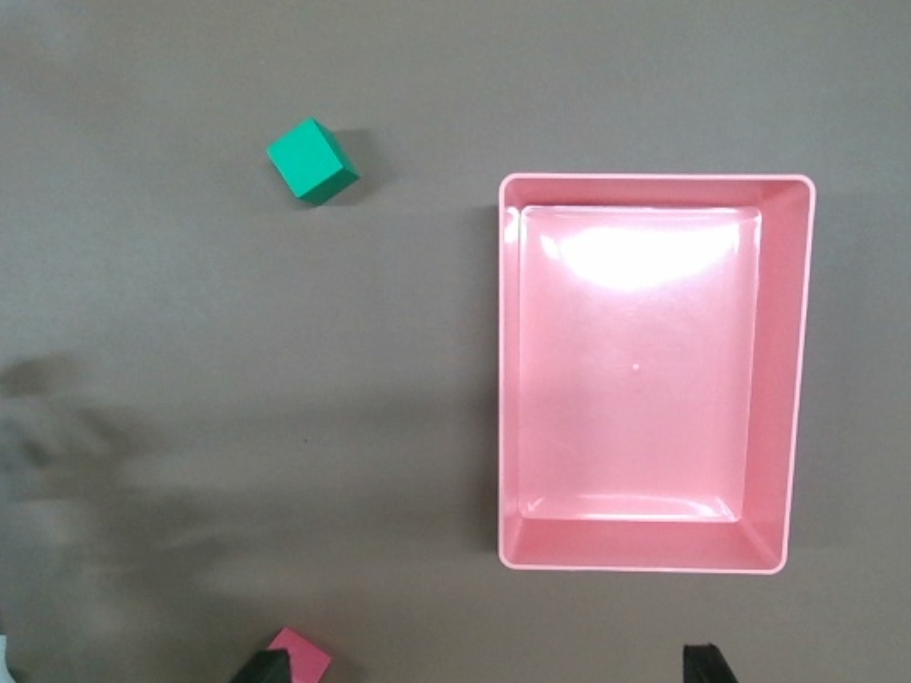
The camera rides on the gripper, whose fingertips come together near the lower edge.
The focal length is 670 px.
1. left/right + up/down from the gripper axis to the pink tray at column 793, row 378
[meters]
Move 0.224 metres to the right and 0.045 metres up to align with the pink tray.
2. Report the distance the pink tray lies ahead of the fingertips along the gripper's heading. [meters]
Approximately 0.375 metres.
